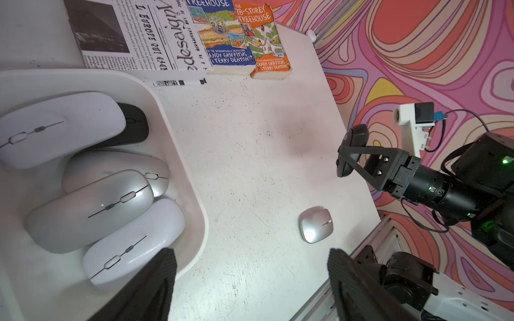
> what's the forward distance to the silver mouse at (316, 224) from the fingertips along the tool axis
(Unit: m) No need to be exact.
Around 0.24 metres.
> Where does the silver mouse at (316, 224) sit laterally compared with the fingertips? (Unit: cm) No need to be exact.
13 centimetres right.
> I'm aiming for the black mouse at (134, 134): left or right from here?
Left.
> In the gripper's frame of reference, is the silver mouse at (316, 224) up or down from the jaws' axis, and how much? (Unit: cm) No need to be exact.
22 centimetres down.
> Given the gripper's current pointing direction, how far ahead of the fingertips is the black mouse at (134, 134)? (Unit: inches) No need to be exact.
Around 7 inches.
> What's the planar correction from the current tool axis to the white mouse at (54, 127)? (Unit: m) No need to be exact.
0.22 metres left and 0.03 metres up.
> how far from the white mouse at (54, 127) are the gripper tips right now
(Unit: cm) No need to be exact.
Around 25 centimetres.
